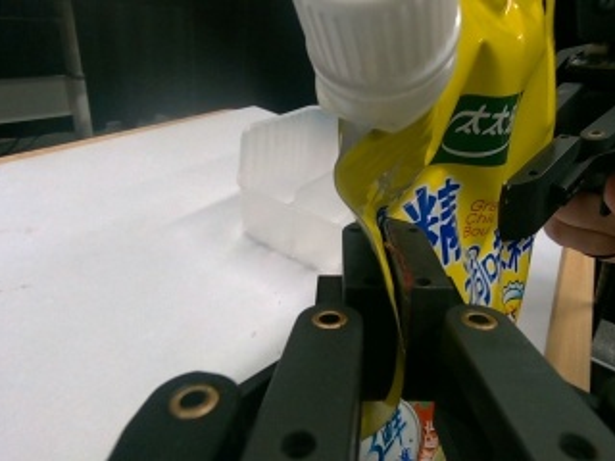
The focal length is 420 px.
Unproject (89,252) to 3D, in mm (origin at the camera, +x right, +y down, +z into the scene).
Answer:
(-163, 17, 323)

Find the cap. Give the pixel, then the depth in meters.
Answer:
[377, 58], 0.070 meters

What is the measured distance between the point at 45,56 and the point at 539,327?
173.2 cm

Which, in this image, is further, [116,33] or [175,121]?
[116,33]

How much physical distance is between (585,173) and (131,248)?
305mm

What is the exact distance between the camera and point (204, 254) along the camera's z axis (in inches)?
13.39

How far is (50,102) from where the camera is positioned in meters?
1.547

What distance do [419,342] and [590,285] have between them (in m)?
0.396

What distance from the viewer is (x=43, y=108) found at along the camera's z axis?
1.536 m

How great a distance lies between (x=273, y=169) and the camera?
38.5 cm

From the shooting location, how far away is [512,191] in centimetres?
14.0

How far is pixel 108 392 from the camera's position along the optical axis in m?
0.227

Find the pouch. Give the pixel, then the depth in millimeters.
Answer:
[467, 145], 126 millimeters

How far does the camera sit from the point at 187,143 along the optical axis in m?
0.530

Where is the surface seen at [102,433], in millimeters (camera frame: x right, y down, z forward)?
(-99, 99, 209)

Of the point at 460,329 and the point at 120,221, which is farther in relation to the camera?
the point at 120,221

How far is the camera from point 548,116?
14.7 cm

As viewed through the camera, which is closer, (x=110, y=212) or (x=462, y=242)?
(x=462, y=242)

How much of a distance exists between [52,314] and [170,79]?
67.42 inches
